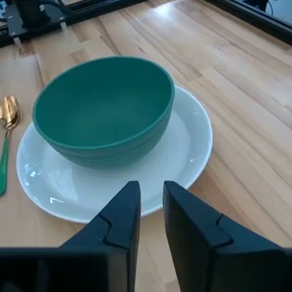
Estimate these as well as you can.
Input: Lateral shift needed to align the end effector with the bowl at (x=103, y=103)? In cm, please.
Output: left by 4.6 cm
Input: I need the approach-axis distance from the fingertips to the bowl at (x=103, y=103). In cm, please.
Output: ~24.9 cm
